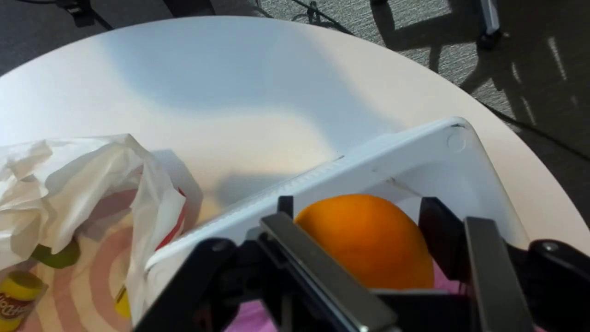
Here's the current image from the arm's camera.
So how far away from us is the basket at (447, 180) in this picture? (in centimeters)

Roughly 25.5 cm.

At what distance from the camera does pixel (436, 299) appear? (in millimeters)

Roughly 91 mm.

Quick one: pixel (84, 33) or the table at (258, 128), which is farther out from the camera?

Pixel (84, 33).

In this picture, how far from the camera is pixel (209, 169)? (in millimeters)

Roughly 408 mm.

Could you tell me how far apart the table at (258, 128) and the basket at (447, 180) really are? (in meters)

Roughly 0.229 m.

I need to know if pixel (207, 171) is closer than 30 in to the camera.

Yes.

